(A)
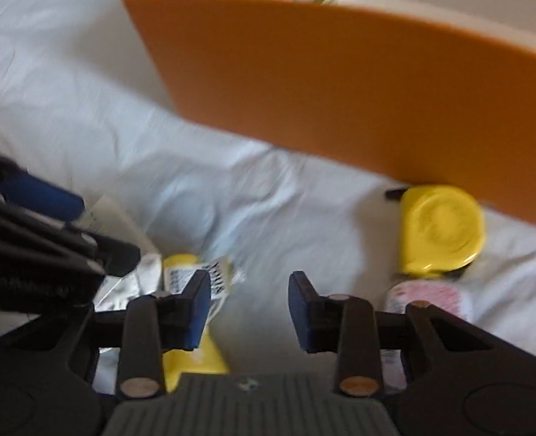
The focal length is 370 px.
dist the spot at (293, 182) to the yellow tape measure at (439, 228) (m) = 0.092
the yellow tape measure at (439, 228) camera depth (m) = 0.182
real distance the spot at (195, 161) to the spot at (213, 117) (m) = 0.032
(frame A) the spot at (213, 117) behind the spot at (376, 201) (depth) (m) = 0.034
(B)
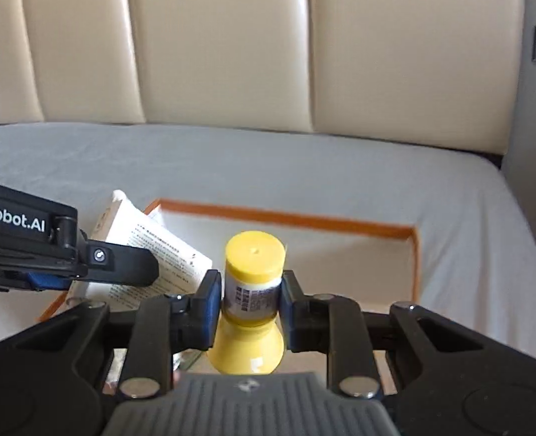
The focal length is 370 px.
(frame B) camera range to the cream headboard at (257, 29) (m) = 0.725
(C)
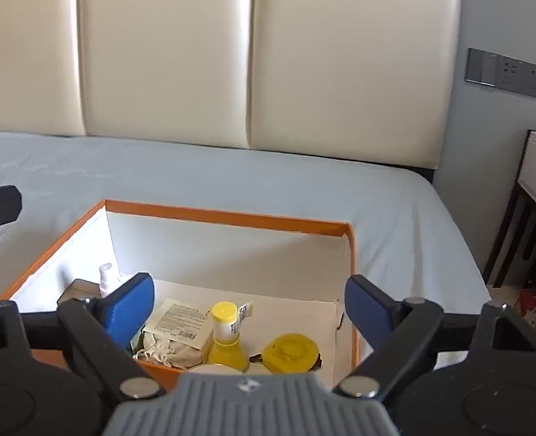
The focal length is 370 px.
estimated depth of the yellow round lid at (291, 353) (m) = 0.316
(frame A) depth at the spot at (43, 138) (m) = 0.291
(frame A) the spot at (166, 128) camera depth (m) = 0.267
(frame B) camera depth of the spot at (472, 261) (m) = 0.445
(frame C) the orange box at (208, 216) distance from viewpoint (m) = 0.394
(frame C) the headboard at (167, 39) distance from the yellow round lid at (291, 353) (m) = 0.671
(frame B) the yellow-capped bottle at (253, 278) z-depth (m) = 0.110
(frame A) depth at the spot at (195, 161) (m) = 0.249
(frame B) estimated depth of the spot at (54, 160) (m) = 0.835
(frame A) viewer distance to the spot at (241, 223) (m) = 0.222
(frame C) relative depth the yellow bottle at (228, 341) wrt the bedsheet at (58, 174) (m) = -0.382
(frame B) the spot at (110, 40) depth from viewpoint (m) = 0.848
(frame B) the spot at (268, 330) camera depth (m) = 0.125
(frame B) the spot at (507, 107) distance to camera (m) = 0.628
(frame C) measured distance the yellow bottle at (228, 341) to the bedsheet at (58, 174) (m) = 0.589
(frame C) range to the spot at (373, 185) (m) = 0.700
